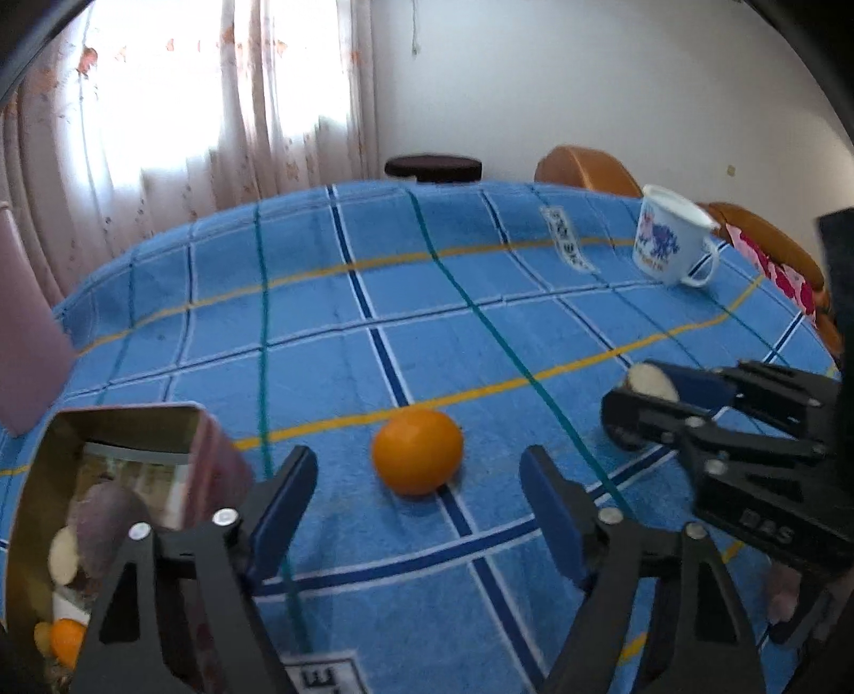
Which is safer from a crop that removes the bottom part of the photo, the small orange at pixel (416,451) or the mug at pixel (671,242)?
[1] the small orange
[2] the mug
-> 2
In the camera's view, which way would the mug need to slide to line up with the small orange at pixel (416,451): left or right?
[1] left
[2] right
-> 1
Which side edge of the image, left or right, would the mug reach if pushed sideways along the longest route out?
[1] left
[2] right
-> 1
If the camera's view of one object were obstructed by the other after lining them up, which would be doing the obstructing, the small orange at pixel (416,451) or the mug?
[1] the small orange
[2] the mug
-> 1
